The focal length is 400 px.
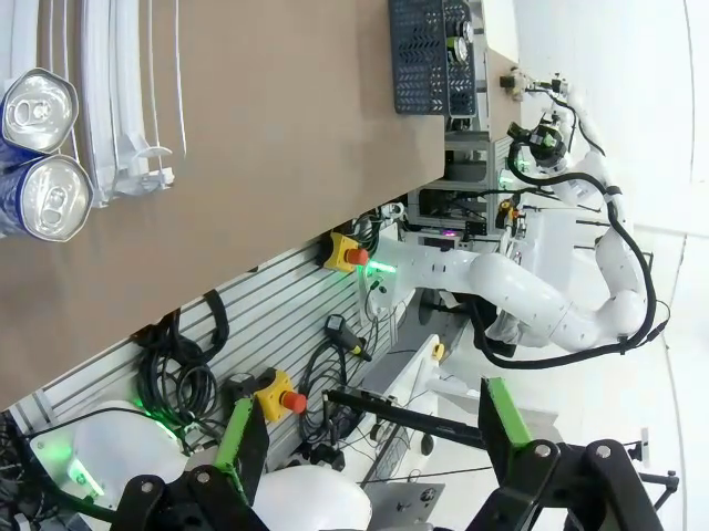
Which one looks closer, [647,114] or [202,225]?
[202,225]

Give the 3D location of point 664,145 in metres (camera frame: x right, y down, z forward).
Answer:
(3.086, -1.445, 3.097)

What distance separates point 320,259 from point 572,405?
3181 mm

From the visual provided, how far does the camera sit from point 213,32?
396mm

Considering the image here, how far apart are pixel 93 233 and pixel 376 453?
98.4cm

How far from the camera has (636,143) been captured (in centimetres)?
327.2

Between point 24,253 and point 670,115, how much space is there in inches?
182.92

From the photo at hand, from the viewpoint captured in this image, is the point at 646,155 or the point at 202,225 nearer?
the point at 202,225

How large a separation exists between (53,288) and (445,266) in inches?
33.13

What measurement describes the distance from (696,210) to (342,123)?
4.357 metres

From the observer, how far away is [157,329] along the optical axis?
533 mm

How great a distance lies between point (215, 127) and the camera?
439 mm

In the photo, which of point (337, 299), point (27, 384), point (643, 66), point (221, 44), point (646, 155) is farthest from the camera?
point (646, 155)

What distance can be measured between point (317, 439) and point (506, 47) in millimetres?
2998

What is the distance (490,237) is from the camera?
2.847 metres

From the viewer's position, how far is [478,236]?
292.4 cm

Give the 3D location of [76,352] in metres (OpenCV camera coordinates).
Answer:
(-0.288, 0.067, 0.329)

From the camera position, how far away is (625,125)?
3261 mm

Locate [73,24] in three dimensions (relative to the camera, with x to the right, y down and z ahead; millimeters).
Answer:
(-273, -247, 245)

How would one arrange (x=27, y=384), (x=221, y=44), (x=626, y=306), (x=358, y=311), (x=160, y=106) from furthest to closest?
(x=358, y=311) > (x=626, y=306) > (x=221, y=44) > (x=160, y=106) > (x=27, y=384)

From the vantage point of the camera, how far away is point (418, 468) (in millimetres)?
1440

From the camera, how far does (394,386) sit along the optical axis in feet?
3.837

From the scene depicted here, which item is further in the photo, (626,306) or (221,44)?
(626,306)
